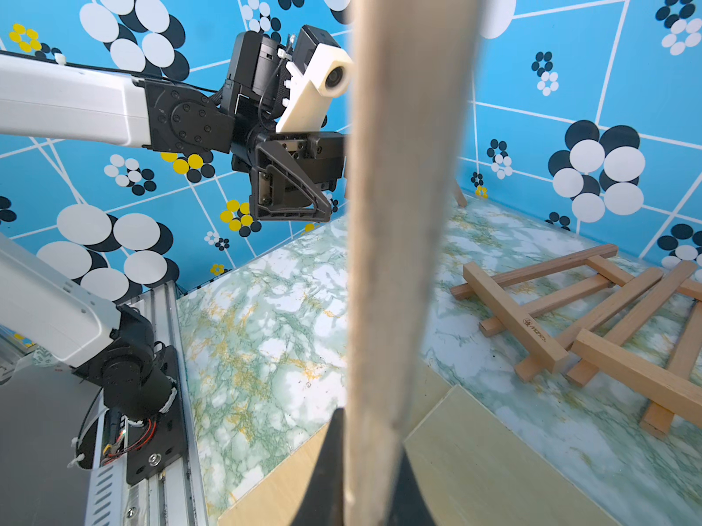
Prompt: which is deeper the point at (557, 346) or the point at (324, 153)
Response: The point at (557, 346).

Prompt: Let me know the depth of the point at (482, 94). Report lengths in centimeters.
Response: 64.5 cm.

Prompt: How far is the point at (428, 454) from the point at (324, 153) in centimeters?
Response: 32.8 cm.

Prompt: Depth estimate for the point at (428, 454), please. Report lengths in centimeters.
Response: 33.4 cm.

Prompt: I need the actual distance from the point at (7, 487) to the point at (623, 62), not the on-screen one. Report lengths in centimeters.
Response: 101.1 cm.

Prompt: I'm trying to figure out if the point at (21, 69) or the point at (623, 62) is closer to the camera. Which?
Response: The point at (21, 69).

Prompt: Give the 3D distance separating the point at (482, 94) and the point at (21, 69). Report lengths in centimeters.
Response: 72.0 cm.

